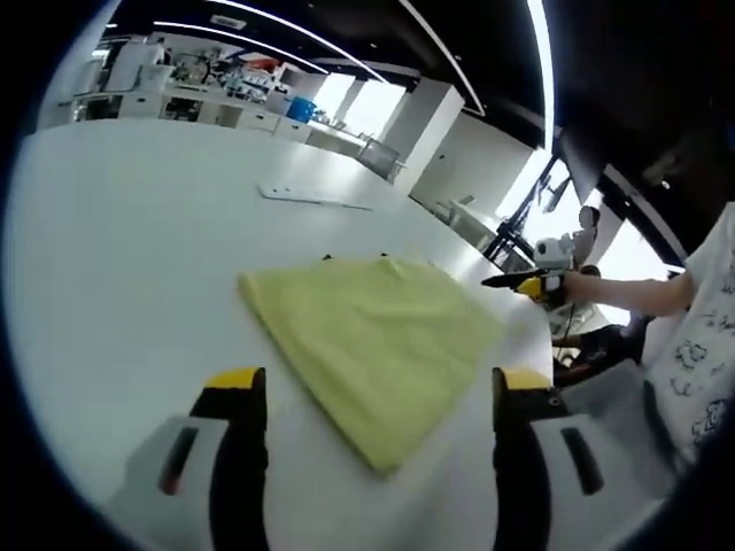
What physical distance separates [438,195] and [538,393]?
544.5 cm

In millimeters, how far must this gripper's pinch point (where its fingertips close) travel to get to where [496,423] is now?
72

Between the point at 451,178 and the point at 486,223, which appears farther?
the point at 451,178

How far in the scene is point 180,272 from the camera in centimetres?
16.9

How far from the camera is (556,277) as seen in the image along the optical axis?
354mm

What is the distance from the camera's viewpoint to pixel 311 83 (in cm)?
574.0

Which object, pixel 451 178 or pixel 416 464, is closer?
pixel 416 464

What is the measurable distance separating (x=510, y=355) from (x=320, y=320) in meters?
0.323

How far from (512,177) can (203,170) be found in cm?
525.9

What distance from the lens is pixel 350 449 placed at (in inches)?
5.27

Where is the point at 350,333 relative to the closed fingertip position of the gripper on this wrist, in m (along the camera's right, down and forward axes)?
(-0.023, 0.012, 0.101)

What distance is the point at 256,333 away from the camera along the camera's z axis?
0.174 metres

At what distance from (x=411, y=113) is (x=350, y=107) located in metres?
2.390

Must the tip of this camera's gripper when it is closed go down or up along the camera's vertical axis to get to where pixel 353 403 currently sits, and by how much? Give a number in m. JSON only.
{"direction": "down", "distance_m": 0.052}

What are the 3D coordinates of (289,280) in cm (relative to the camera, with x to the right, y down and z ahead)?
(-9.0, 1.3, 23.9)

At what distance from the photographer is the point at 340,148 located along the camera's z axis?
291.6 cm

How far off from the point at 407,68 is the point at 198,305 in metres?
5.575

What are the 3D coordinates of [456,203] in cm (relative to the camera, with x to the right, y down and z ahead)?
(85.7, -70.2, 246.9)

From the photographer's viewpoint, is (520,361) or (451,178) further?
(451,178)

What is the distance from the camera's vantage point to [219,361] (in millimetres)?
137

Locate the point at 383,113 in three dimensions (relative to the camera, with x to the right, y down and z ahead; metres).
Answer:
(0.136, -3.751, 4.995)

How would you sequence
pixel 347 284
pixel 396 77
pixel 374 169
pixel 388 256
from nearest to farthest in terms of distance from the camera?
pixel 347 284 → pixel 388 256 → pixel 374 169 → pixel 396 77

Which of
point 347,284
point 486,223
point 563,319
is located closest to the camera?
point 347,284

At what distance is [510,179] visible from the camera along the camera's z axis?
424.3 cm

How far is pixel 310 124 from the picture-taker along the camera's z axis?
2292mm

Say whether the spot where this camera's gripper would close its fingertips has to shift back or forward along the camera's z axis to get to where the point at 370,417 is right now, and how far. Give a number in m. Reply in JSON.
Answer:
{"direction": "forward", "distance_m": 0.036}

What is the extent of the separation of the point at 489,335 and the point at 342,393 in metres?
0.293
